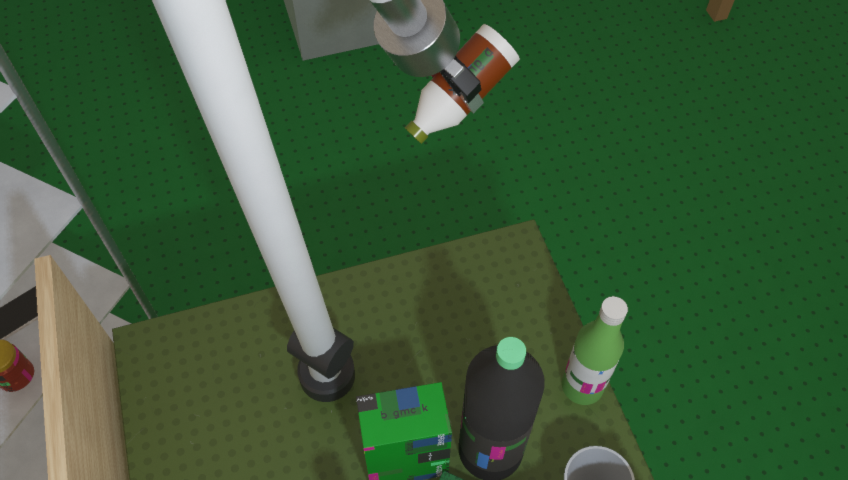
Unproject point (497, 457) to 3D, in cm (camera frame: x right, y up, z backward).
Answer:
(9.0, -26.7, -101.5)

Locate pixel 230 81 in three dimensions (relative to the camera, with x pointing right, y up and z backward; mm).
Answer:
(-142, 116, -606)

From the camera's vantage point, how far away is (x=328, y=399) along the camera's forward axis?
1.15m

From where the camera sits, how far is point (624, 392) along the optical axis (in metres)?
1.91

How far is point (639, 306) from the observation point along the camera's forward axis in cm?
202.7

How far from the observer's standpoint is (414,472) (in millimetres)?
1064

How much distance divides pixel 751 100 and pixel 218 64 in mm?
2130

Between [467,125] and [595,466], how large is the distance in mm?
1430

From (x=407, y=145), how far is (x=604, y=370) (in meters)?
1.34

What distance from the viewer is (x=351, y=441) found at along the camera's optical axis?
1.13 metres

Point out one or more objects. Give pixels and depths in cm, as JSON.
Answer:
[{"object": "bottle", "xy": [499, 409], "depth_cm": 89.7}]

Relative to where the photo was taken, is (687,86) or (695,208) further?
(687,86)

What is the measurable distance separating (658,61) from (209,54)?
6.966 feet

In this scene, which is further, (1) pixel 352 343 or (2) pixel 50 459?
(1) pixel 352 343

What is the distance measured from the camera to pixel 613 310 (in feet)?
3.20

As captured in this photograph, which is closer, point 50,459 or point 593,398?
point 50,459

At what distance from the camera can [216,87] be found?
0.60 meters

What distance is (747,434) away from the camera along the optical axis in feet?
6.08
